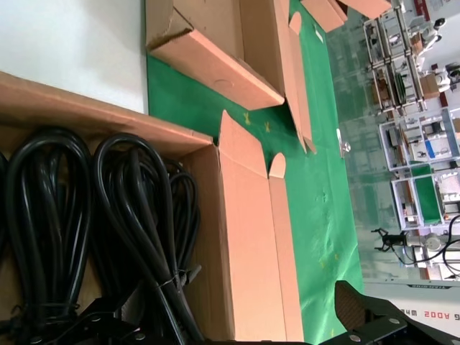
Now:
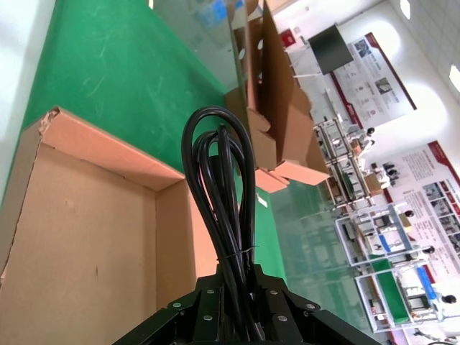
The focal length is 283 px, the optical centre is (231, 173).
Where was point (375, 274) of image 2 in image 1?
[413, 178]
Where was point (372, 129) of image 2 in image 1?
[442, 20]
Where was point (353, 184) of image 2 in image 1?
[406, 87]
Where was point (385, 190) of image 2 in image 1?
[442, 94]
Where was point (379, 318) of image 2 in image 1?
[410, 220]
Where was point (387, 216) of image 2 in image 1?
[438, 123]
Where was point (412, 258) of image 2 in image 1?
[457, 166]
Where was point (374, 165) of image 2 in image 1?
[434, 66]
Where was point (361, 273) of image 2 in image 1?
[398, 178]
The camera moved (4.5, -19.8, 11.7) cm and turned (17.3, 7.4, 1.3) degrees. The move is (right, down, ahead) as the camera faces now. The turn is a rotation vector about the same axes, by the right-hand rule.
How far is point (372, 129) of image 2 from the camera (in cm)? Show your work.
In image 1: (442, 20)
Lens distortion: small
Corrected for the turn = (442, 20) rotated by (-17.3, -7.4, -1.3) degrees = (371, 121)
Disparity in y = 121 - 129 = -8 px, too small to triangulate
Estimated depth ≈ 552.7 cm
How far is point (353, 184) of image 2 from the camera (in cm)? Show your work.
In image 1: (406, 87)
Lens distortion: small
Corrected for the turn = (406, 87) rotated by (-17.3, -7.4, -1.3) degrees = (352, 175)
Disparity in y = 175 - 184 = -9 px, too small to triangulate
Estimated depth ≈ 513.7 cm
